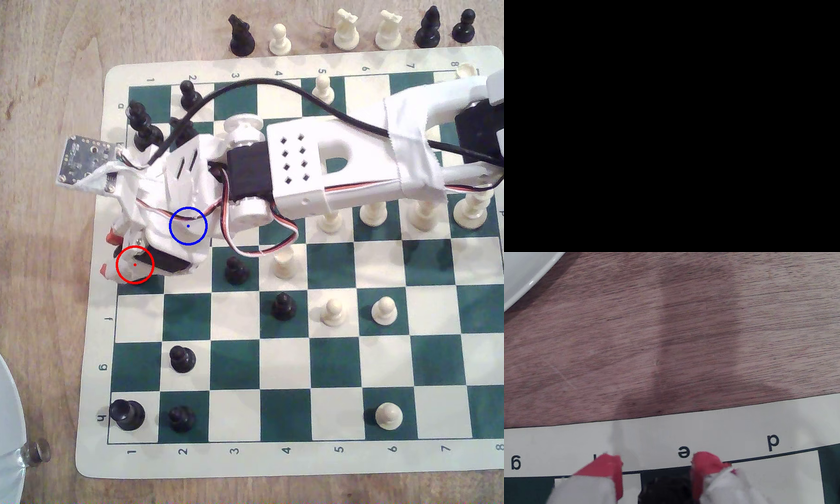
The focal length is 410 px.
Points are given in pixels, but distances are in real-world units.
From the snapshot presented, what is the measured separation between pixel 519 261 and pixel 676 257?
8.2 cm

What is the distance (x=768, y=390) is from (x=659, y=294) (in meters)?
0.07

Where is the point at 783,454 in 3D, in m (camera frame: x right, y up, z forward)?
(0.046, -0.031, 0.157)

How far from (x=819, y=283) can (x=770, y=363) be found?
5.3 centimetres

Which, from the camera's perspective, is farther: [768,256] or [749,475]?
[768,256]

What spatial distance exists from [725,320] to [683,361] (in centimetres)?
2.8

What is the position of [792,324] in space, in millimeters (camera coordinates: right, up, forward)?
(56, 25, 178)

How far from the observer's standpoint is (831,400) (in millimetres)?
163

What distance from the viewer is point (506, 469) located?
165mm

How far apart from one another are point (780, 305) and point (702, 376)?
0.170 ft

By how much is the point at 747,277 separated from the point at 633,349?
0.07 metres

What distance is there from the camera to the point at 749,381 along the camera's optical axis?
0.17m

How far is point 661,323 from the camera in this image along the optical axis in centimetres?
18.4

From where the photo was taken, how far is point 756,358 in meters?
0.17

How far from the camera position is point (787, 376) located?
0.17 metres

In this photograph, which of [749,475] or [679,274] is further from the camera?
[679,274]

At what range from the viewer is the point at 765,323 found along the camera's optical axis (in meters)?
0.18

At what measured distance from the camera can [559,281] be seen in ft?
0.65

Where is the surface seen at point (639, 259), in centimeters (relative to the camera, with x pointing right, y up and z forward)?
(-1.6, 6.0, 19.8)

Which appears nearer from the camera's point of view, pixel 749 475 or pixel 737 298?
pixel 749 475

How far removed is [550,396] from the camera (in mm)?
176
